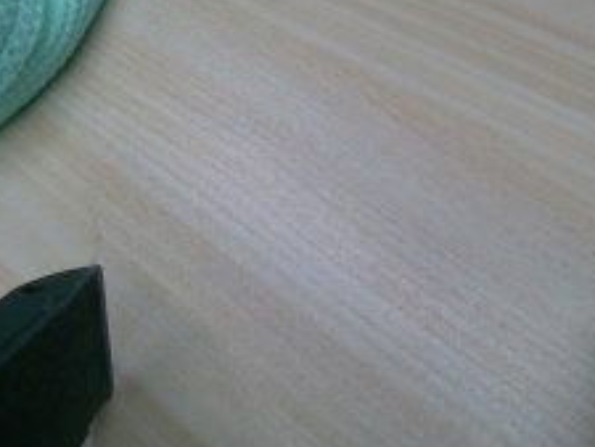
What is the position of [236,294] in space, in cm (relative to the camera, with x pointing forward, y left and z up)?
(10.7, 1.1, -1.3)

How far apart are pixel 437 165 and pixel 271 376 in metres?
0.06

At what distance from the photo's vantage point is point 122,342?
0.340 feet

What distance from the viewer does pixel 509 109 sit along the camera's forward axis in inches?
4.89

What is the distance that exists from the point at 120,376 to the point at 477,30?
109 mm

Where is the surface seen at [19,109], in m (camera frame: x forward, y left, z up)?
(0.132, 0.062, 0.025)

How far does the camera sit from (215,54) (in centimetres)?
13.7

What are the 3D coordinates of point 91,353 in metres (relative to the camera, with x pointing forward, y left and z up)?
(0.071, 0.025, -0.016)

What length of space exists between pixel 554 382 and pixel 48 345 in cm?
7.9

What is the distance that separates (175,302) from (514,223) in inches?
2.63

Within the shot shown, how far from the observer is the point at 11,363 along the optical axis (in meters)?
0.06

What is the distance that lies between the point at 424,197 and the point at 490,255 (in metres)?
0.02

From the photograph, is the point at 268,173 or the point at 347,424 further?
the point at 268,173

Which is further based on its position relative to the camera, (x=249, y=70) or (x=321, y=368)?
(x=249, y=70)

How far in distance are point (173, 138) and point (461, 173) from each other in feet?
0.20

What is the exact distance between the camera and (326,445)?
9.3 cm

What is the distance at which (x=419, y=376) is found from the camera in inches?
3.83

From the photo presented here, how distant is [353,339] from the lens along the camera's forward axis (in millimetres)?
101

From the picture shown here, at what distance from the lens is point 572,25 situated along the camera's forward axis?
13.5 centimetres

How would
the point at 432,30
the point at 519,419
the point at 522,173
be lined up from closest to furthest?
the point at 519,419 → the point at 522,173 → the point at 432,30

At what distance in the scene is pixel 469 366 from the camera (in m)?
0.10

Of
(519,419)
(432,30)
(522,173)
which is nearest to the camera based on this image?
(519,419)

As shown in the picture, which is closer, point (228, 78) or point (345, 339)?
point (345, 339)
